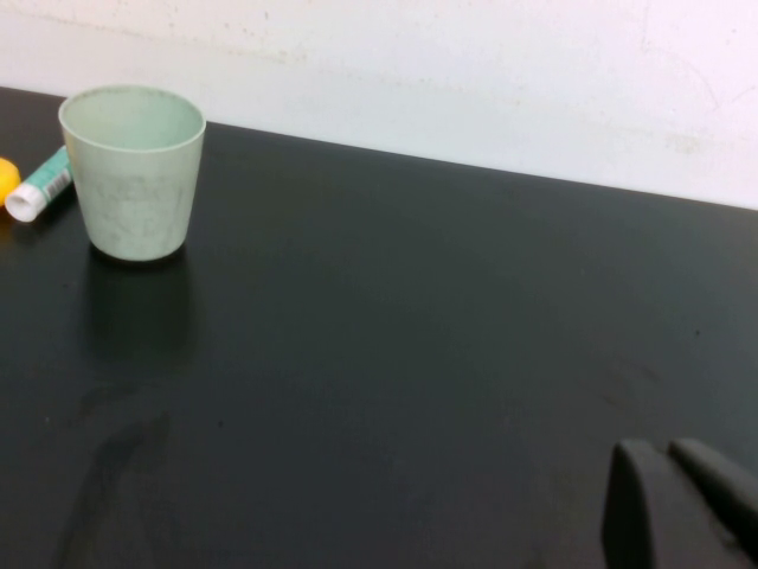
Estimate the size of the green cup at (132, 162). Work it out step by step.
Physical span ~ 11.0 cm
Endpoints: (132, 85), (132, 260)
Span in pixels = 260 - 85 = 175 px
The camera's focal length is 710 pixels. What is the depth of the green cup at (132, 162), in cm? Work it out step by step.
Distance from the camera = focal length * physical span / span in pixels = 710 * 11.0 / 175 = 44.6 cm
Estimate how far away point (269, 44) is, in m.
0.588
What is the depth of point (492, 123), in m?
0.632
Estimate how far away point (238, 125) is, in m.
0.631
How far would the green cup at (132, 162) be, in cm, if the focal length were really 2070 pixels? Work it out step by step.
Distance from the camera = focal length * physical span / span in pixels = 2070 * 11.0 / 175 = 130.1 cm
